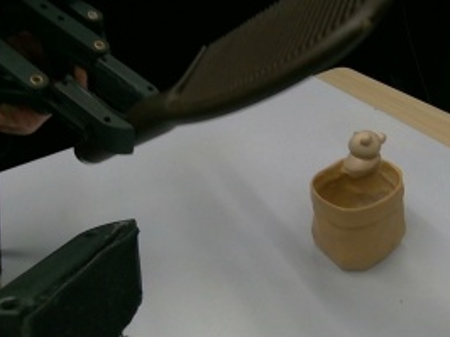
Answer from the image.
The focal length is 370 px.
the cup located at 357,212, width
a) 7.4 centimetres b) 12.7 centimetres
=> a
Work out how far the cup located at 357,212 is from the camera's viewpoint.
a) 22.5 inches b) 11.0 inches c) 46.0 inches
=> b
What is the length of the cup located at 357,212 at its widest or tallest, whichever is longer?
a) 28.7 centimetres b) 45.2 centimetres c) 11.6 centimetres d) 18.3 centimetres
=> c
